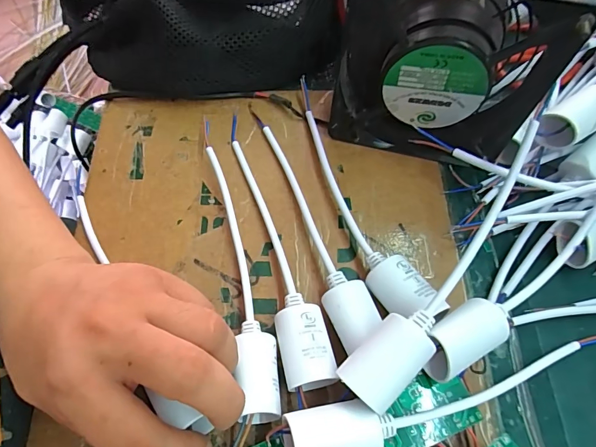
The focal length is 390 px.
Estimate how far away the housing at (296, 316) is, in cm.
25.2
